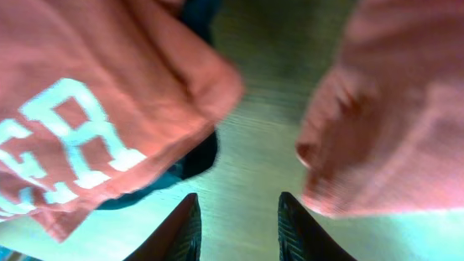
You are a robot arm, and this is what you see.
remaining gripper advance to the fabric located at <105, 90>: 4 cm
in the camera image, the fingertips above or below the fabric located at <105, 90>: below
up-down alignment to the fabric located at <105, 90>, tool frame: up by 3 cm
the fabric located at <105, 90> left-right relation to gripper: left
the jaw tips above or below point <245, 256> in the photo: above
